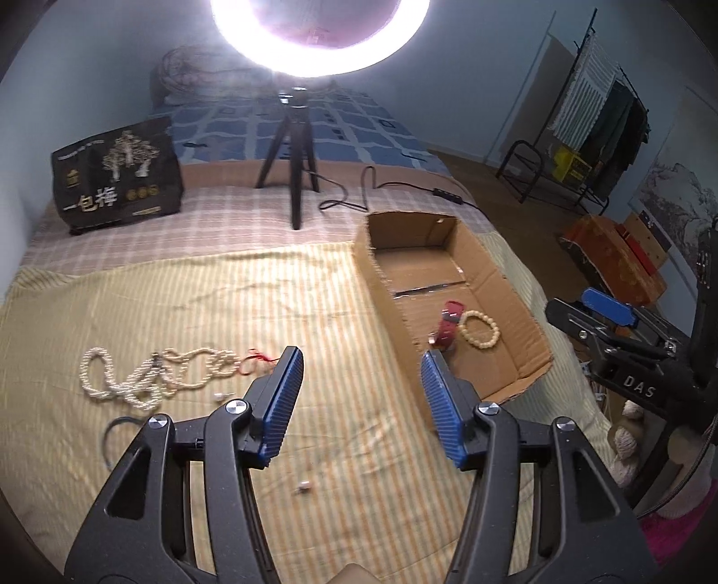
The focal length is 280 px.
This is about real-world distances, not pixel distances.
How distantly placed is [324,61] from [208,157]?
1.173ft

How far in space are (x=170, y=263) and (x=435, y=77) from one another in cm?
180.8

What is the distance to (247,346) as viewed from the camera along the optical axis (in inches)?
10.21

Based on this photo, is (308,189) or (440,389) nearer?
(440,389)

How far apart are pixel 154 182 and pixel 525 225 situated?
171.3cm

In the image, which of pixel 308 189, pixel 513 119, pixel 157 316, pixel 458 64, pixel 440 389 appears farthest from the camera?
pixel 513 119

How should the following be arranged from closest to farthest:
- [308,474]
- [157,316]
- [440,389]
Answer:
[440,389], [308,474], [157,316]

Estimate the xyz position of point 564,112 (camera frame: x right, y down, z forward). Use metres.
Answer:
(1.361, -1.133, 1.189)

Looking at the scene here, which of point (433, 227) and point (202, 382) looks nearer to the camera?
point (202, 382)

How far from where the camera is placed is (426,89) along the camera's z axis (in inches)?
55.62

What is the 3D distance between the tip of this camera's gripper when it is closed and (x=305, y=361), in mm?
153

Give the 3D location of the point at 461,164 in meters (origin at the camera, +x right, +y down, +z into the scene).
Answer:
(0.735, -0.860, 1.772)

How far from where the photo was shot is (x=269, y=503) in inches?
6.67

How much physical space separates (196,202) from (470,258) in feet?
1.43

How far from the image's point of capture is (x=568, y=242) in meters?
1.35

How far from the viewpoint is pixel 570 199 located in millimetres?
2203

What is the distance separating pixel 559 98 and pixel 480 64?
57.1 cm

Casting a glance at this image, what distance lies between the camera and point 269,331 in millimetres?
277

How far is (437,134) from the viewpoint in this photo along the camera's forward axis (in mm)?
1705

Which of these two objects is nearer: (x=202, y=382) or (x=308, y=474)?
(x=308, y=474)

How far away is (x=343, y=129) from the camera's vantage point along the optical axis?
30.24 inches

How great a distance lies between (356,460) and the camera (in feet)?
0.70

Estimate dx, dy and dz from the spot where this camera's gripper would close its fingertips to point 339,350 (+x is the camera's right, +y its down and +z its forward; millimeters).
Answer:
(-21, 35, 153)

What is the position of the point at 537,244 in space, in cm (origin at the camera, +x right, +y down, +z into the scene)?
(99.3, -22.0, 131.2)

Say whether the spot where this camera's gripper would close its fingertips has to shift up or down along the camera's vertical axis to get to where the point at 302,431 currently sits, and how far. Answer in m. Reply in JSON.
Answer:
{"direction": "down", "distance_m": 0.099}

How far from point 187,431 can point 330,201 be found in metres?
0.43

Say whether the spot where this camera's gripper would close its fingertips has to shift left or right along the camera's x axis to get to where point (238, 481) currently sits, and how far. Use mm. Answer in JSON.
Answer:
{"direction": "left", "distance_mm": 28}
